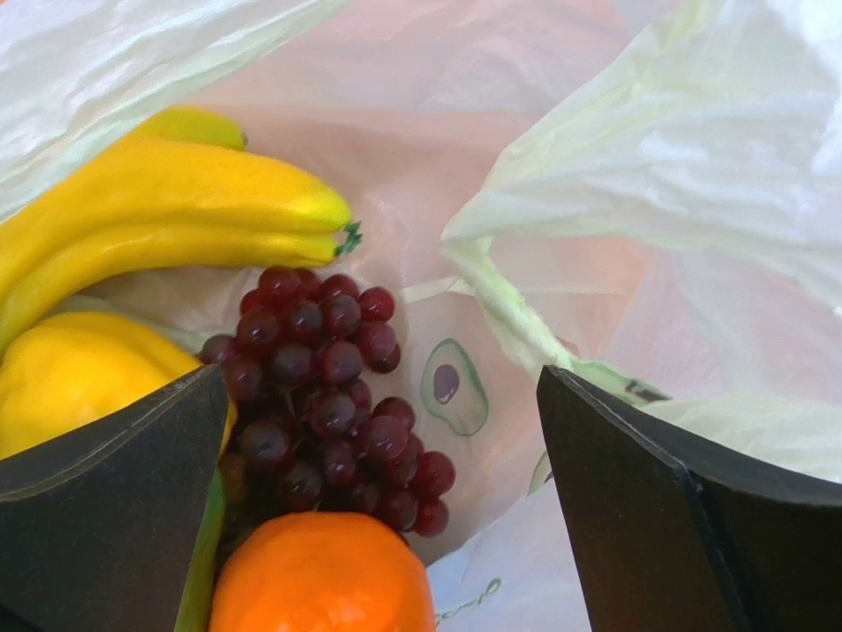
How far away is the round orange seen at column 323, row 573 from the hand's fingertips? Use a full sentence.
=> From the fingertips, the distance to the round orange seen at column 323, row 573 comes to 8.1 centimeters.
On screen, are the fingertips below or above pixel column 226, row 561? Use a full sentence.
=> In the frame, the fingertips are above pixel column 226, row 561.
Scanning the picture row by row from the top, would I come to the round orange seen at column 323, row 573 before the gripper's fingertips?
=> No.
